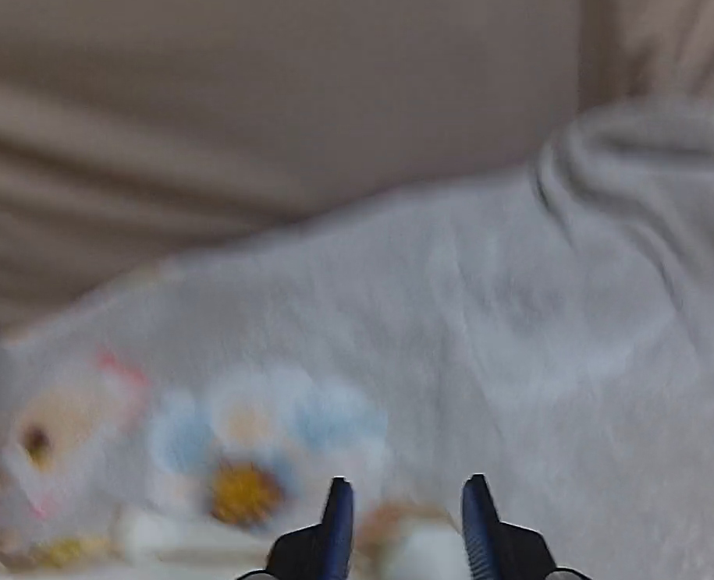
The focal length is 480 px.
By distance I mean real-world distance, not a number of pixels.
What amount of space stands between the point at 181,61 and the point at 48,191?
0.168m

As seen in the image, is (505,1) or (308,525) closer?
(308,525)

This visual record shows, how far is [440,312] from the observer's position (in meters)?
0.334

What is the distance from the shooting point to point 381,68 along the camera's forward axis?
1.282ft

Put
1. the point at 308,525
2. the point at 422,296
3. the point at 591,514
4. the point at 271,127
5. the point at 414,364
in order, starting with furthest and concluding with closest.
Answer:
1. the point at 271,127
2. the point at 422,296
3. the point at 414,364
4. the point at 308,525
5. the point at 591,514

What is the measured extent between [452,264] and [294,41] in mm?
226

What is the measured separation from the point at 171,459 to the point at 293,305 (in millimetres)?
150

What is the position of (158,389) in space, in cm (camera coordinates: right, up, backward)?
(-14.8, -6.8, -33.4)

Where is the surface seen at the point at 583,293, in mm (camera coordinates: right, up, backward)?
(156, 2, -314)

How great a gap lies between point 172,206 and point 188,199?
18 millimetres

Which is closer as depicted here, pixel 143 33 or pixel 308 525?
pixel 308 525

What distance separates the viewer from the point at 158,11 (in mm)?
318

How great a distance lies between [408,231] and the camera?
1.374 ft

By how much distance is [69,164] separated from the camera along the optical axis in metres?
0.373

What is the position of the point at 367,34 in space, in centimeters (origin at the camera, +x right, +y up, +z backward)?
(0.5, 21.7, -37.1)

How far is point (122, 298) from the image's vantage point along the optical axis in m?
0.452

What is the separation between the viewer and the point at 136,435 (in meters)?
0.307

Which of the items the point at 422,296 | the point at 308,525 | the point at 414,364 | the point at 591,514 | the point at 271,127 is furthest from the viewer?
the point at 271,127

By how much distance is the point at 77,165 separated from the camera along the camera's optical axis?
0.376 m

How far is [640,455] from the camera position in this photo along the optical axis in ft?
0.698

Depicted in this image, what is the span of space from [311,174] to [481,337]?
228 millimetres

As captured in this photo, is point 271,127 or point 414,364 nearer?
point 414,364

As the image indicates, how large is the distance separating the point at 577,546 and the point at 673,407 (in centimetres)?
10.8
